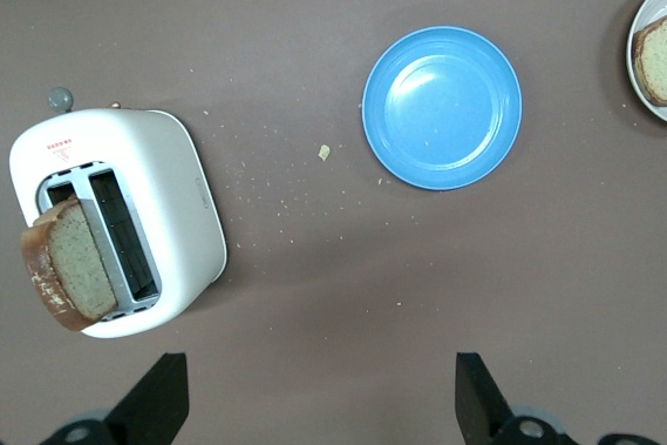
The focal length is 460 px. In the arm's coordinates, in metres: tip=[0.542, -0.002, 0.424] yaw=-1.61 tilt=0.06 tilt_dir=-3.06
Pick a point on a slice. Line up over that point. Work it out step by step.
Slice: pixel (70, 280)
Spot straight below the gripper: (341, 188)
Offset right in the picture ≈ -0.224 m
Offset up in the picture ≈ -0.041 m
Picture right, in the arm's axes = (cos(yaw), sin(yaw)) = (cos(-1.61), sin(-1.61)) = (-0.039, -0.999)
Picture up, in the arm's axes = (-sin(yaw), cos(yaw)) = (0.999, -0.039)
Move = offset right × picture right + offset up × picture up = -0.224 × (-0.039, -0.999) + (-0.041) × (0.999, -0.039) = (-0.032, 0.225) m
Target = tip + move = (0.542, -0.002) + (-0.032, 0.225) = (0.510, 0.223) m
Length of the move = √((-0.032)² + 0.225²) = 0.227 m
Lined up already (within 0.02 m)? 0.227 ≥ 0.02, so no
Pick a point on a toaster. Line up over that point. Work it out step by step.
Toaster: pixel (130, 164)
Spot straight below the gripper: (341, 188)
Offset right in the picture ≈ -0.193 m
Offset up in the picture ≈ 0.049 m
Picture right, in the arm's axes = (cos(yaw), sin(yaw)) = (cos(-1.61), sin(-1.61)) = (-0.039, -0.999)
Picture up, in the arm's axes = (-sin(yaw), cos(yaw)) = (0.999, -0.039)
Move = offset right × picture right + offset up × picture up = -0.193 × (-0.039, -0.999) + 0.049 × (0.999, -0.039) = (0.056, 0.191) m
Target = tip + move = (0.542, -0.002) + (0.056, 0.191) = (0.598, 0.189) m
Length of the move = √(0.056² + 0.191²) = 0.199 m
Lined up already (within 0.02 m)? 0.199 ≥ 0.02, so no
